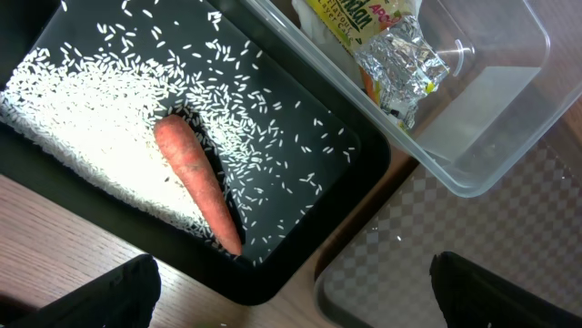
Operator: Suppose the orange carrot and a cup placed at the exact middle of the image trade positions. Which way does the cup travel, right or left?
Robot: left
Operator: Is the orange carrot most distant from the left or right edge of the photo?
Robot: right
